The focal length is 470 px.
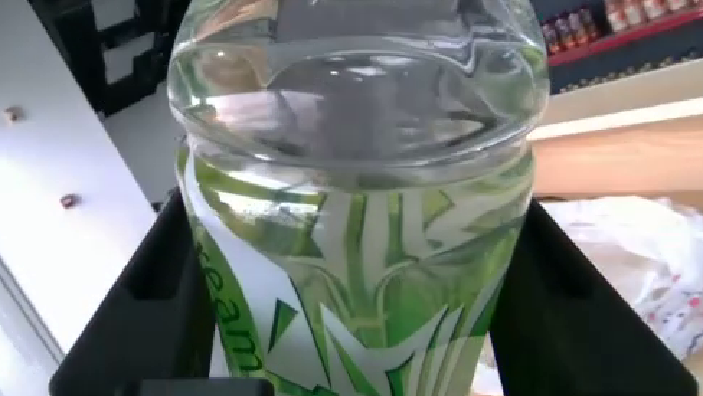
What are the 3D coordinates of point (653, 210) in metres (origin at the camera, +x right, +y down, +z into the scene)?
(0.315, 0.013, 0.521)

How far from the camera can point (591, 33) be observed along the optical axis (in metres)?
2.162

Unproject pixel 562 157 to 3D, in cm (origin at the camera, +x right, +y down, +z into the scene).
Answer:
(35.8, -7.0, 83.1)

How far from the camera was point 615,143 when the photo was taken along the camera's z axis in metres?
0.727

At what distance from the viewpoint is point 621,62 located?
7.525ft

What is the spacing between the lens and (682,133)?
638 mm

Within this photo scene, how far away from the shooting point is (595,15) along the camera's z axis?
2.161 m

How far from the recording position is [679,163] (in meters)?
0.669

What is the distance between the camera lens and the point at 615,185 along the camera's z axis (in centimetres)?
77.7

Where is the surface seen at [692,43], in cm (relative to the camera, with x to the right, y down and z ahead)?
(140.6, -64.3, 203.5)

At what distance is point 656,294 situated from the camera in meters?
0.500

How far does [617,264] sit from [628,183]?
0.808 feet

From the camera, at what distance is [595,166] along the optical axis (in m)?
0.786
